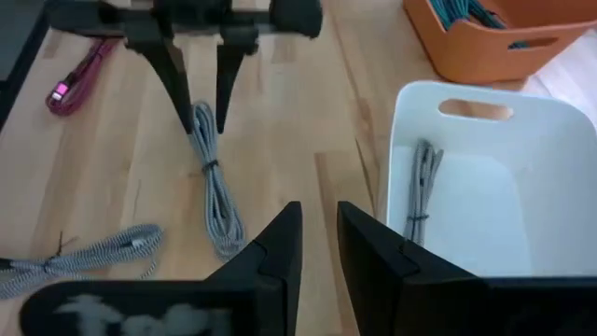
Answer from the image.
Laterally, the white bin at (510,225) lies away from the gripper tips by 167 mm right.
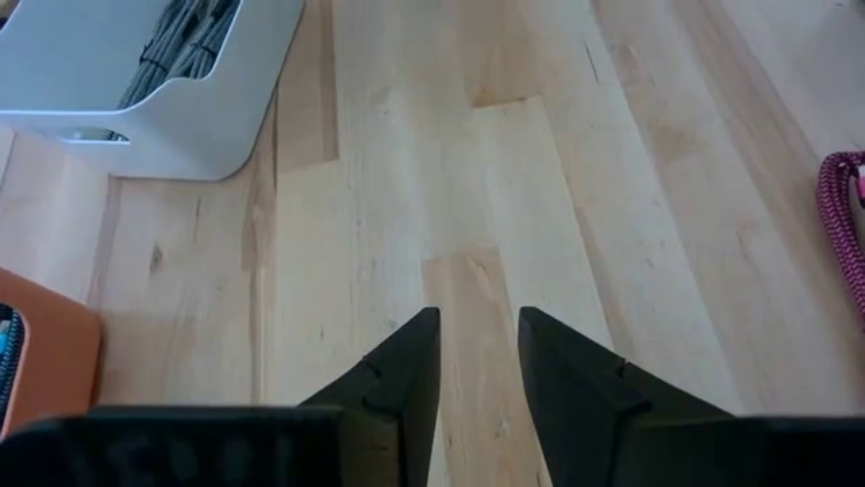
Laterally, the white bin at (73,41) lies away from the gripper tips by 257 mm left.
